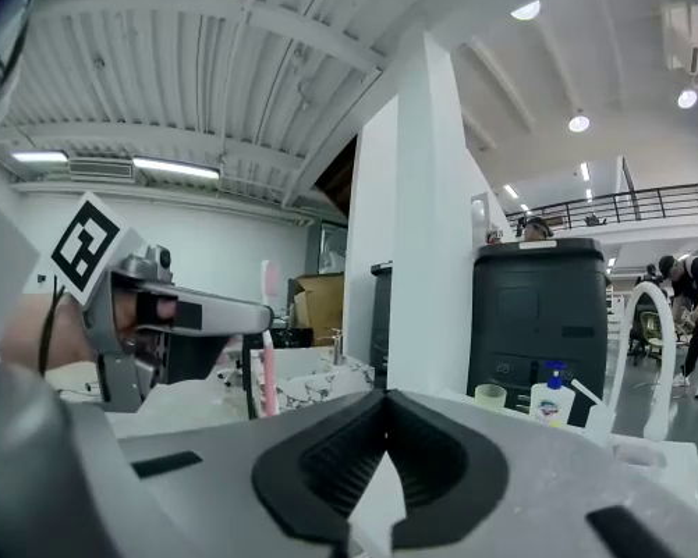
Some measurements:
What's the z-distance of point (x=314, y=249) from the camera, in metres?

About 2.582 metres from the camera.

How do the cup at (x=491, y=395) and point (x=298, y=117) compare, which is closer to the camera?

Should be the cup at (x=491, y=395).

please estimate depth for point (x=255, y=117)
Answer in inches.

Point (x=255, y=117) sits about 77.9 inches away.

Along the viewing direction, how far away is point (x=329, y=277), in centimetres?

Around 187.5 centimetres.

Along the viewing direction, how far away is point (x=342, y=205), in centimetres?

315.8 centimetres.

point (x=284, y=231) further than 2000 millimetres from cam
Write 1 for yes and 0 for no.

1

